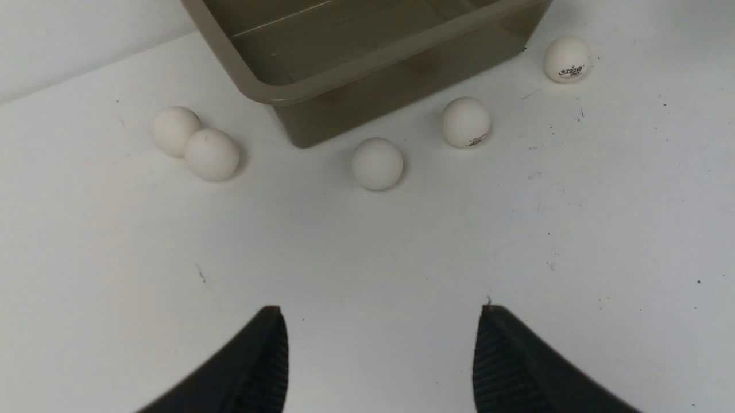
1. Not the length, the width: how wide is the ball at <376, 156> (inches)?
I'd put it at 1.5 inches.
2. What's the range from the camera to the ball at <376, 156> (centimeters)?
Close to 37.7 centimeters.
